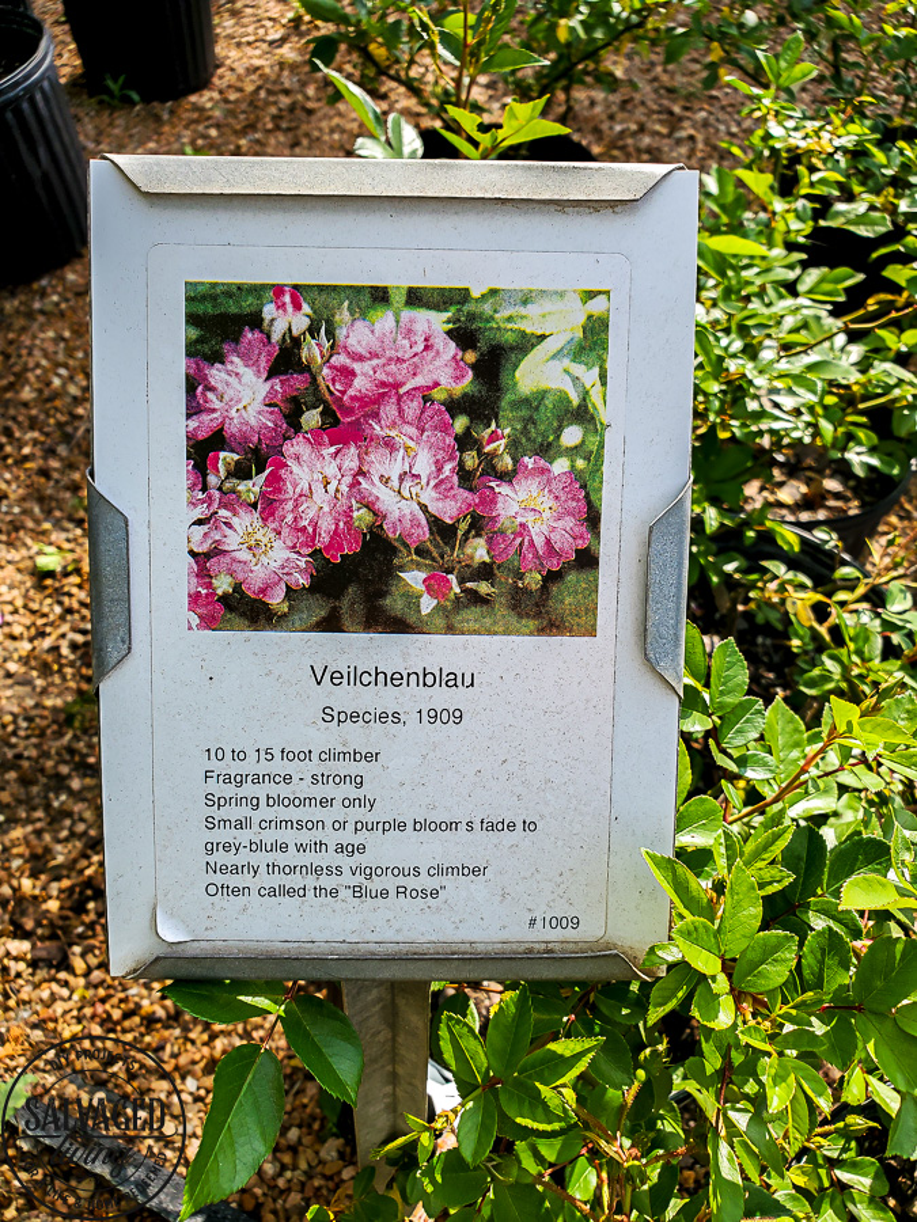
**Question:** Please work out how wide the printed rose photograph is. I need it in centimeters.
**Answer:** 11.9 cm

**Question:** how far the printed rose photograph at (393, 456) from the serrated leaf at (226, 998)
I need it in centimeters.
**Answer:** 16.6 cm

**Question:** depth of the printed rose photograph
I need it in centimeters.
**Answer:** 37.2 cm

